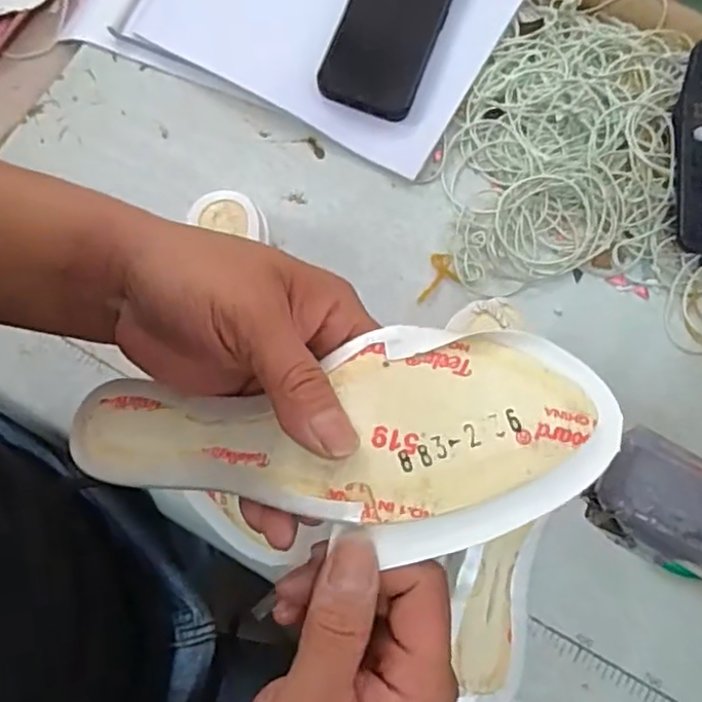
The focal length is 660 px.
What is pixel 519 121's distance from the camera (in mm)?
503

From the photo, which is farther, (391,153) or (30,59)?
(30,59)

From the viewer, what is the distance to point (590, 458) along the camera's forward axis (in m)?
0.253

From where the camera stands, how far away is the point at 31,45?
0.585 metres

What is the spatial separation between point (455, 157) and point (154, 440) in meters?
0.326

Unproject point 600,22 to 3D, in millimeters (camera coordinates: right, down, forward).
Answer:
(197, -257, 523)

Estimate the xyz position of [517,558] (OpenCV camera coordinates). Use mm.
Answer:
(99, 124, 377)

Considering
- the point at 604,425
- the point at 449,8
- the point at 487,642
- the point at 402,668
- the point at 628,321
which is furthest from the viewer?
the point at 449,8

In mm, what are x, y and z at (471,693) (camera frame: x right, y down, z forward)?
(69, 197, 361)

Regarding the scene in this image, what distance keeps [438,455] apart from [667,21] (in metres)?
0.439

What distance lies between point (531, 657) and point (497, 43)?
455 mm

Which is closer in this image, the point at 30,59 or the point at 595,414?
the point at 595,414

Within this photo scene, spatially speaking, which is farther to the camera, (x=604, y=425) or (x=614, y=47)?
(x=614, y=47)

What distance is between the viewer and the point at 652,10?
0.511 meters

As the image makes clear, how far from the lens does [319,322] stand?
10.97 inches

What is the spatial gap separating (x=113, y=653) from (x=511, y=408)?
31.2 cm

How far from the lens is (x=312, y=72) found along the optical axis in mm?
528

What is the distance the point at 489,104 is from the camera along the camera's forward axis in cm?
51.1

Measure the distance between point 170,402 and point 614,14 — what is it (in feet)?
1.498

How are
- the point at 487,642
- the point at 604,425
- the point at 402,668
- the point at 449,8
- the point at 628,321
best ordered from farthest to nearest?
the point at 449,8 > the point at 628,321 > the point at 487,642 > the point at 604,425 > the point at 402,668

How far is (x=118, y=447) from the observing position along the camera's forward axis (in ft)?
1.051

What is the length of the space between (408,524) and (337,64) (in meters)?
0.400

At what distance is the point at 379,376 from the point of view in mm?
267
